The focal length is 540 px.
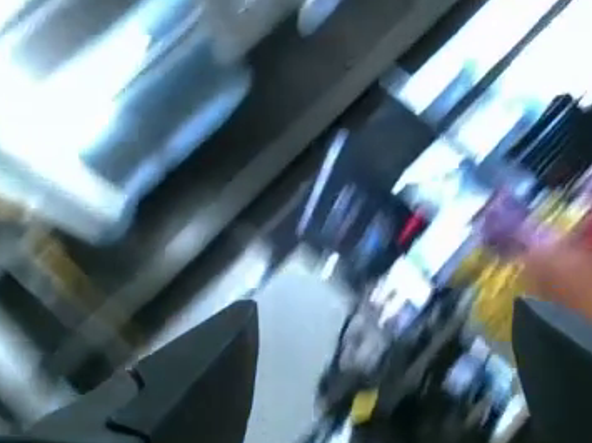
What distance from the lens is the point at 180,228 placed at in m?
4.08

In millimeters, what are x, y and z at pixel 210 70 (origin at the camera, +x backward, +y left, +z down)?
(-4001, 607, -1095)

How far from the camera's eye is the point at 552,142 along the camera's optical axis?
2536 mm

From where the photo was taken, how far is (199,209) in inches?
161.33

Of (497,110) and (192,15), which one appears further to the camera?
(497,110)

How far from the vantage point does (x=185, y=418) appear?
0.223 ft

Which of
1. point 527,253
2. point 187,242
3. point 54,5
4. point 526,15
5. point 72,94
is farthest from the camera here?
point 526,15

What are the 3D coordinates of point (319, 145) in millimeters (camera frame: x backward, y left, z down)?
(-4306, -195, -600)

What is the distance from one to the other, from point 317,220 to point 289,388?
209.2 centimetres

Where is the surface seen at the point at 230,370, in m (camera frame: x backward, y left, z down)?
(-0.085, 0.010, 0.023)

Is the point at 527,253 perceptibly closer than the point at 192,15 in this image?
Yes

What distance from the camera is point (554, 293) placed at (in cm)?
30.3

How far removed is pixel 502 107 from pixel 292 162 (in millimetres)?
1686

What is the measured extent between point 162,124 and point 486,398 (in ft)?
11.97

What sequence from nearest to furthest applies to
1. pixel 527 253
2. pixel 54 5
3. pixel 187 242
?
pixel 527 253
pixel 54 5
pixel 187 242

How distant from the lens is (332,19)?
4.38 metres

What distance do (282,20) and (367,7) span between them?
767 millimetres

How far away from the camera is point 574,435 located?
0.259ft

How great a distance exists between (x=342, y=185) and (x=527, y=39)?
351.0 centimetres

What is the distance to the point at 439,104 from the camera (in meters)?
4.29

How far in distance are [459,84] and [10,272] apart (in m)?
3.56

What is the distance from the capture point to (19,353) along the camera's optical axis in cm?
357.8

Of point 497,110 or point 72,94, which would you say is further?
point 497,110
